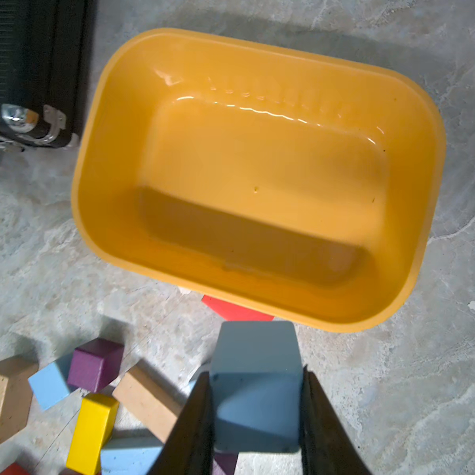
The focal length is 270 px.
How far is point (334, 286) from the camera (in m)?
0.226
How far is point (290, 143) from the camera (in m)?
0.244
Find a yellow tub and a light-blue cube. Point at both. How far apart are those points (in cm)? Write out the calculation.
Yellow tub: pixel (259, 170), depth: about 24.6 cm
Light-blue cube: pixel (50, 386), depth: about 22.6 cm
Difference across the image: about 24.9 cm
Depth difference = 24.6 - 22.6 = 2.0 cm
Total distance = sqrt(difference across the image^2 + depth difference^2) = sqrt(24.9^2 + 2.0^2) = 25.0 cm
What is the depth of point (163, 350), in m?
0.248
